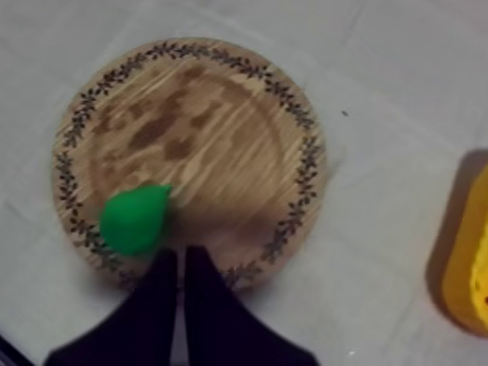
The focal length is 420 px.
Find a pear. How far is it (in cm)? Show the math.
Position in the image: (136, 218)
Edges: (125, 254), (138, 188)
Size in pixels = √((138 − 125)² + (254 − 188)²) = 67 px
Physical size ≈ 6.5 cm
Distance from the camera = focal length × physical size ÷ size in pixels = 420 × 6.5 ÷ 67 = 40.7 cm
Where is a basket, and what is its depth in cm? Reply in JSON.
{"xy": [467, 253], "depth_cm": 34.4}
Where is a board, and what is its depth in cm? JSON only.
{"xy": [200, 125], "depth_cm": 46.4}
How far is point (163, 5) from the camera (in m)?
0.52
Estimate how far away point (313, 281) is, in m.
0.41
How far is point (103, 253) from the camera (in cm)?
42.2
